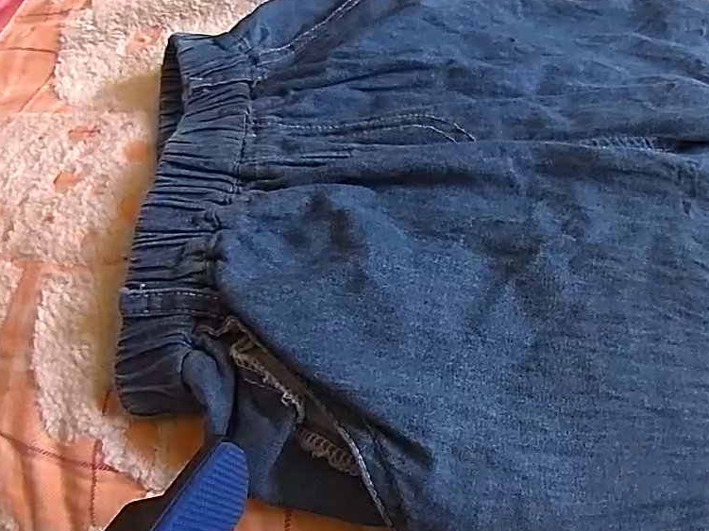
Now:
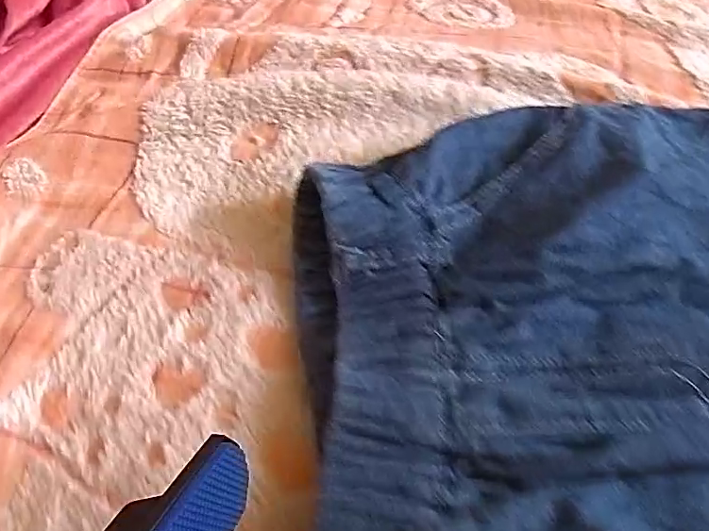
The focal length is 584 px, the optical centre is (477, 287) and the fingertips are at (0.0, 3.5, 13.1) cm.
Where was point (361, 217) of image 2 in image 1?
[203, 57]
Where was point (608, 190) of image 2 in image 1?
[388, 21]
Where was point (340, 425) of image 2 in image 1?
[164, 162]
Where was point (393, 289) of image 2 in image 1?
[220, 96]
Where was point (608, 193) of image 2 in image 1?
[387, 22]
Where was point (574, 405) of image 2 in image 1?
[340, 145]
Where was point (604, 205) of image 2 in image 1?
[383, 28]
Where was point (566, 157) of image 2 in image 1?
[363, 8]
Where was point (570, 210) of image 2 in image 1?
[355, 34]
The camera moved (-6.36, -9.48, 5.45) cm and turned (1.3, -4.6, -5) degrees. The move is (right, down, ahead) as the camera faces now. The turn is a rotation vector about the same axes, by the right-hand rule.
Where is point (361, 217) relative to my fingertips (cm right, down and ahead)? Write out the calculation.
Same point in image 1: (203, 57)
Lens distortion: too large to triangulate
Depth: about 21.2 cm
Right of the camera = (x - centre x) * depth / focal length = (361 - 477) * 21.2 / 584 = -4.2 cm
Down from the camera = (y - centre y) * depth / focal length = (217 - 287) * 21.2 / 584 = -2.5 cm
From the fingertips = (right, down, depth) - fingertips = (-4.2, -2.5, 21.2) - (0.0, 3.5, 13.1) = (-4.2, -6.0, 8.1) cm
Is that point where the fingertips would close? no
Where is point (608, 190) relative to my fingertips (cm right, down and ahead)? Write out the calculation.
Same point in image 1: (388, 21)
Lens distortion: too large to triangulate
Depth: about 23.1 cm
Right of the camera = (x - centre x) * depth / focal length = (608 - 477) * 23.1 / 584 = 5.2 cm
Down from the camera = (y - centre y) * depth / focal length = (190 - 287) * 23.1 / 584 = -3.8 cm
From the fingertips = (right, down, depth) - fingertips = (5.2, -3.8, 23.1) - (0.0, 3.5, 13.1) = (5.2, -7.3, 10.0) cm
Is that point where the fingertips would close? no
